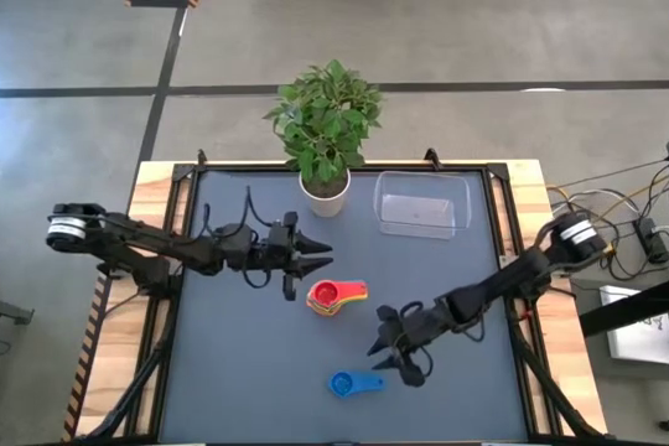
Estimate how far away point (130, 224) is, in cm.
70.8
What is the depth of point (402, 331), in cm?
80.0
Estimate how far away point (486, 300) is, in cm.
75.7
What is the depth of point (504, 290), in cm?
72.9
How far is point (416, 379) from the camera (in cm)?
77.5
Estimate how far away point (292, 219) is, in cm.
83.4
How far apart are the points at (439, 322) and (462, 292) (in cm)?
9.5
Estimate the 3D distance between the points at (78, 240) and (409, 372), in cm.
65.9
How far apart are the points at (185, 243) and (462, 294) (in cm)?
55.7
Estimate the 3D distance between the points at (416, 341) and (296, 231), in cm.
34.7
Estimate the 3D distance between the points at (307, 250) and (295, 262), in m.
0.06
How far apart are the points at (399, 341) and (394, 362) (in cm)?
6.5
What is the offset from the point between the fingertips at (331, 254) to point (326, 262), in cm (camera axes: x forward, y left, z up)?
-1.0, 1.0, -1.4
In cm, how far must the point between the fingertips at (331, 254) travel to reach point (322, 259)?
2.5
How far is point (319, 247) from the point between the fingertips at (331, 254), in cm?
3.0
